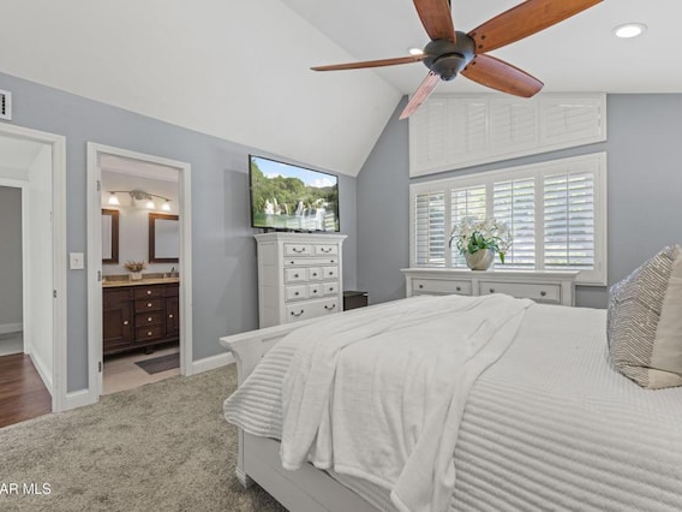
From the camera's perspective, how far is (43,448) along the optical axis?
6.80 ft

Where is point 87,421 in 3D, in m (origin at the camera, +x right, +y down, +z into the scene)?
(-1.73, 1.13, 2.43)

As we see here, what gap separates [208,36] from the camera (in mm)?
2805

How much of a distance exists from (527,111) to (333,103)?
7.03 ft

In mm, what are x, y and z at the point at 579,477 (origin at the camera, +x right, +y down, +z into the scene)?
(530, 492, 755)

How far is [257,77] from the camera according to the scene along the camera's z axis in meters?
3.32

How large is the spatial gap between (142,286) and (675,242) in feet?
17.8

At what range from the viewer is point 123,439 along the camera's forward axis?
216cm

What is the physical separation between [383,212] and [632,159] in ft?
9.10

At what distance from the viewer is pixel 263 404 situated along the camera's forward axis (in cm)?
139

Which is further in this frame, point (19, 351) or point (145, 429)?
point (19, 351)

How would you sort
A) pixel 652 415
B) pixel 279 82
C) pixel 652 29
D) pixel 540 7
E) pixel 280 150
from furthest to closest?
pixel 280 150, pixel 279 82, pixel 652 29, pixel 540 7, pixel 652 415

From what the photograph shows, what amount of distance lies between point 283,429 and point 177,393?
2050mm

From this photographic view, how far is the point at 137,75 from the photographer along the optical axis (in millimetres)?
2806

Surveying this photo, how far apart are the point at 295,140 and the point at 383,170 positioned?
1.39m

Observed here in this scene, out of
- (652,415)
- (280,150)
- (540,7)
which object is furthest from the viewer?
(280,150)

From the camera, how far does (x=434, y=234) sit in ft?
14.4

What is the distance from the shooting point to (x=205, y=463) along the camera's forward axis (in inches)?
73.8

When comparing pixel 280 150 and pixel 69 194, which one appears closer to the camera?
pixel 69 194

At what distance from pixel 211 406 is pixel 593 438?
2478mm

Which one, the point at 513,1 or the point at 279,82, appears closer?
the point at 513,1

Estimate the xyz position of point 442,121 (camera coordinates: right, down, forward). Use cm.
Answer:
(126, -166, 426)

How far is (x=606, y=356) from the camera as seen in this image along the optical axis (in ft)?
3.93
